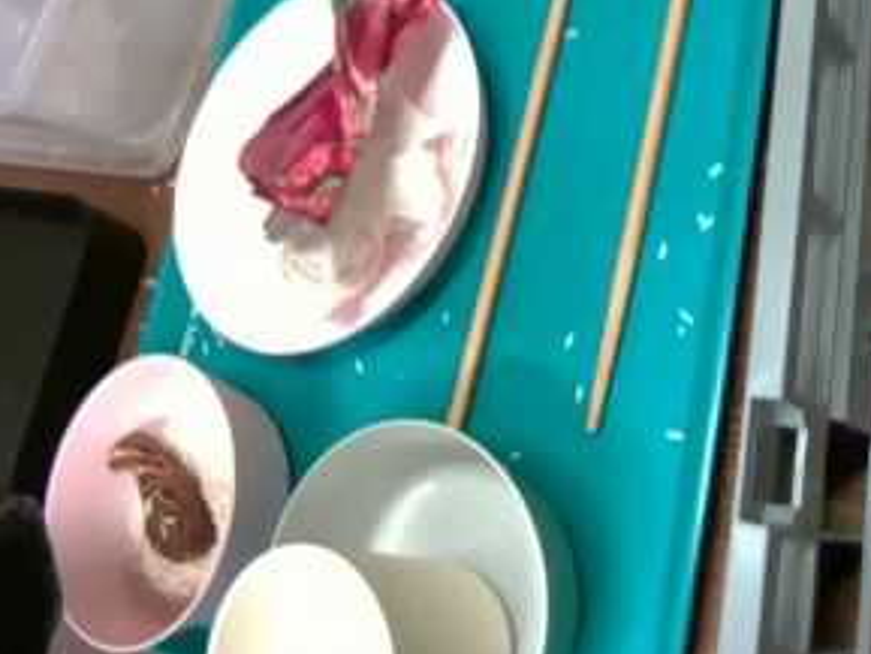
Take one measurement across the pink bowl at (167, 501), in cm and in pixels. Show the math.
Real span ≈ 12.1 cm
Opposite edges: (67, 608), (241, 392)
Span in pixels = √((241 - 67)² + (608 - 392)²) = 277 px
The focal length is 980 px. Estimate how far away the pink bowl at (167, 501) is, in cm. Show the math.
Distance = focal length × real span / span in pixels = 980 × 12.1 / 277 = 42.8 cm
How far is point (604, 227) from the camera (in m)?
0.39
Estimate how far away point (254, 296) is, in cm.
46.3
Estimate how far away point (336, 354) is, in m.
0.44
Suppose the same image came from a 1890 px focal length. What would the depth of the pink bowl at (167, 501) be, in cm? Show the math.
Distance = focal length × real span / span in pixels = 1890 × 12.1 / 277 = 82.6 cm
